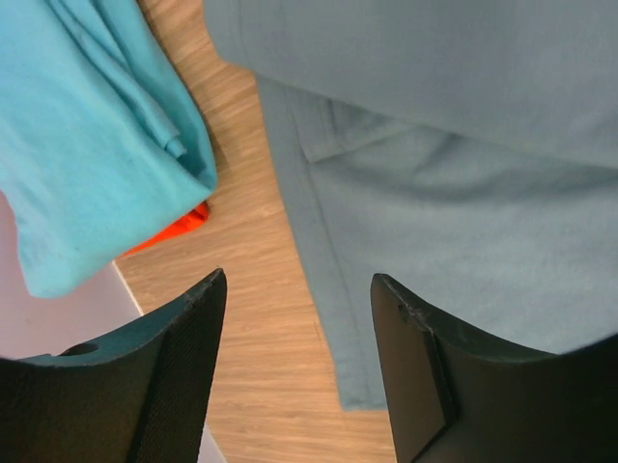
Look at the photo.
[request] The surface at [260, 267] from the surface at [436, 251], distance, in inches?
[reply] approximately 4.8 inches
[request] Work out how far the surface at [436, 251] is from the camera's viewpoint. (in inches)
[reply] approximately 8.2 inches
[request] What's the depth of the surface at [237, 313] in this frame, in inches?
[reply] approximately 11.7 inches
